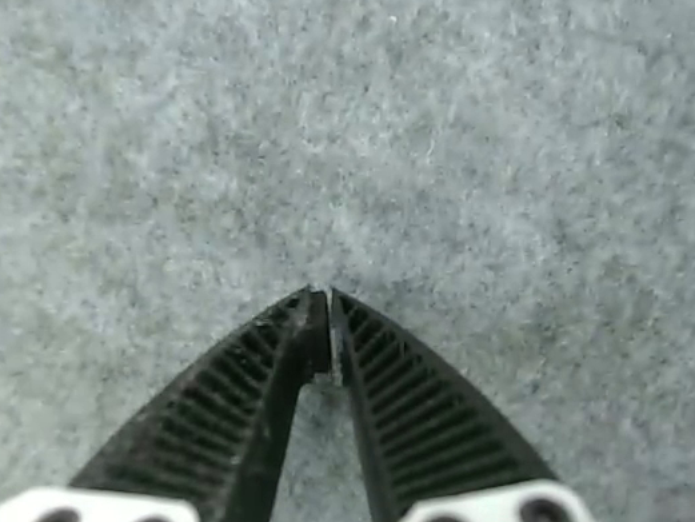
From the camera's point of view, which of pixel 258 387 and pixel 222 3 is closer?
pixel 258 387

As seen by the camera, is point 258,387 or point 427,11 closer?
point 258,387

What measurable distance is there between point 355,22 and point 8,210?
83mm

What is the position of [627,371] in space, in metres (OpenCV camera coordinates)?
(0.065, 0.026, 0.143)

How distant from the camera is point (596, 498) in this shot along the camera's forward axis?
0.473 feet

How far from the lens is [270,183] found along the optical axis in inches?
5.11

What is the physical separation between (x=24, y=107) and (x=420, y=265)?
89 millimetres

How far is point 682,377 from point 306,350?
0.091 m

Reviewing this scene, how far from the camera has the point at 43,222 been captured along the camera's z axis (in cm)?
12.5

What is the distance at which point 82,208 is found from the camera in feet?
0.412

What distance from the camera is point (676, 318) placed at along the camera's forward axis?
0.471 ft

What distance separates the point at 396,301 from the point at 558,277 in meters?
0.038

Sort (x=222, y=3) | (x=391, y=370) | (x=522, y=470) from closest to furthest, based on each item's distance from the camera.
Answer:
(x=522, y=470)
(x=391, y=370)
(x=222, y=3)

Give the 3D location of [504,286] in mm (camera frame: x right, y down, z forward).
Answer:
(36, 6, 138)

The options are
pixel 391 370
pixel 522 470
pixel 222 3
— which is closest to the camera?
pixel 522 470

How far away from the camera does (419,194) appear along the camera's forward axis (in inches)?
5.27

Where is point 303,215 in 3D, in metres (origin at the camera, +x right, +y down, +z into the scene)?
(-0.010, -0.010, 0.131)

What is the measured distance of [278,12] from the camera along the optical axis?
127mm

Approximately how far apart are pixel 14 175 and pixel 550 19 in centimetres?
12.0

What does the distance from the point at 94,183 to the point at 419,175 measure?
0.069 meters

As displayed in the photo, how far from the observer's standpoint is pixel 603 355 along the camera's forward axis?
0.142m

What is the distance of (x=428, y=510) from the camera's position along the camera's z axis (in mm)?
76

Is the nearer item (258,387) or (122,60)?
(258,387)
